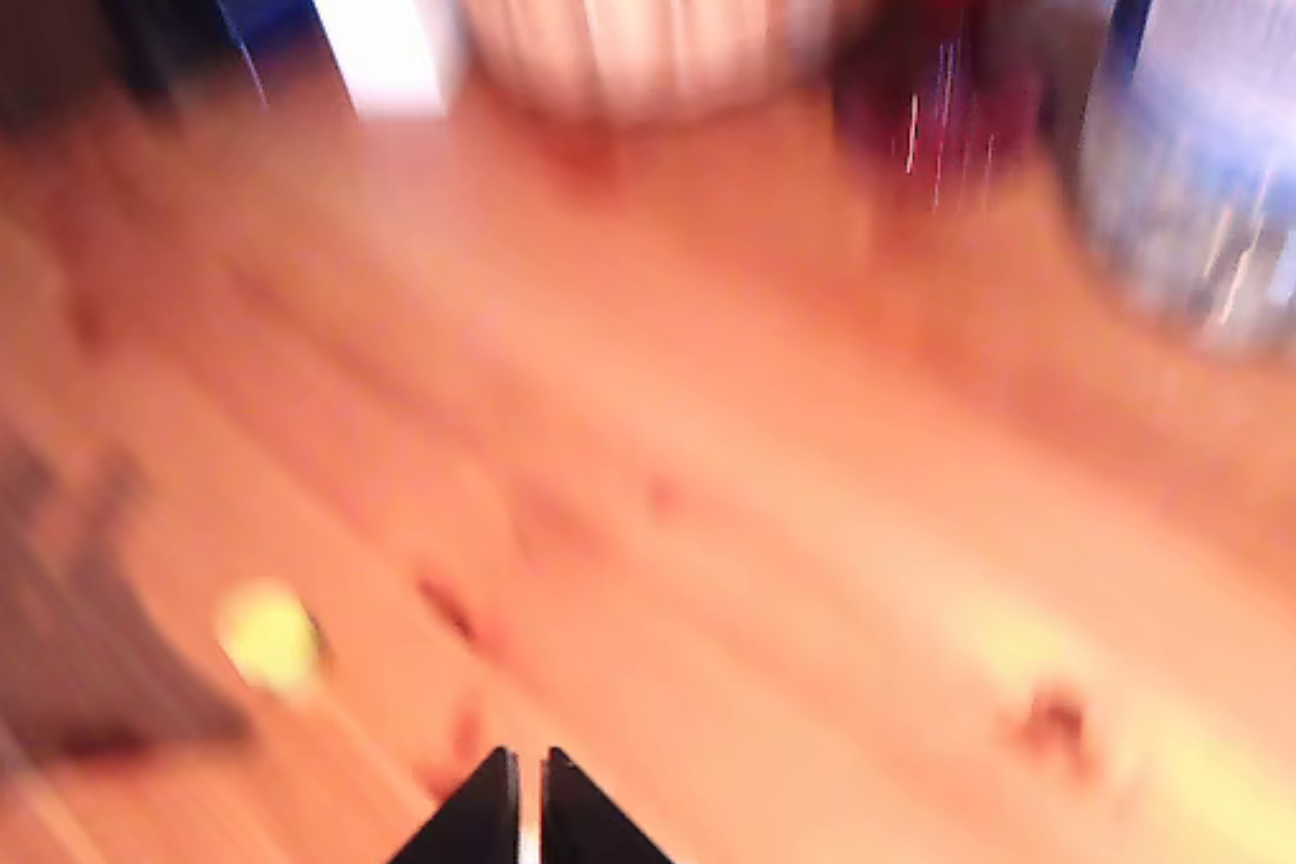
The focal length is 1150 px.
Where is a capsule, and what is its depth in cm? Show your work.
Position in the image: (268, 634)
Edges: (237, 668), (308, 615)
Apparent span = √((308 - 237)² + (668 - 615)²) = 89 px
Actual span ≈ 3.3 cm
Distance = focal length × actual span / apparent span = 1150 × 3.3 / 89 = 42.6 cm
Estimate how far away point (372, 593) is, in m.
0.452
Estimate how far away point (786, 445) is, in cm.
45.2
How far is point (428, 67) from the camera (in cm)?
55.5
